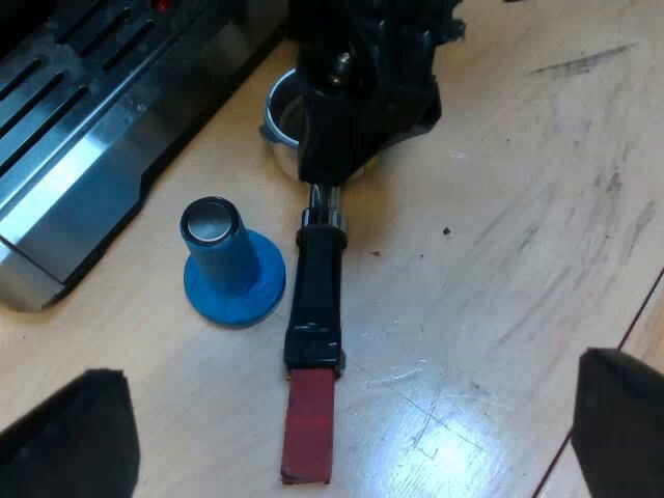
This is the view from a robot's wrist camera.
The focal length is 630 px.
**Question:** Give me the depth of the spot at pixel x=224, y=481. [cm]
**Answer:** about 28.5 cm

**Question:** Say how much deeper the spot at pixel x=475, y=255 sits than the spot at pixel x=42, y=478. [cm]
**Answer:** about 23.9 cm

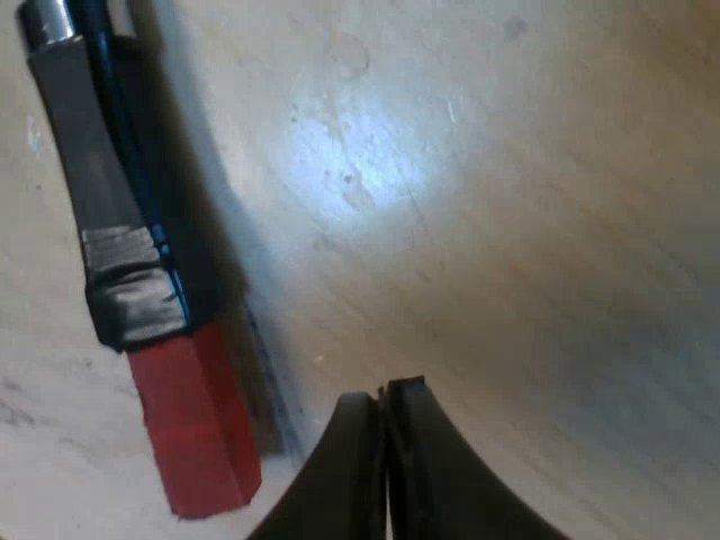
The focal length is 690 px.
**Question:** Give me the depth of the spot at pixel x=200, y=498. [cm]
**Answer:** about 17.5 cm

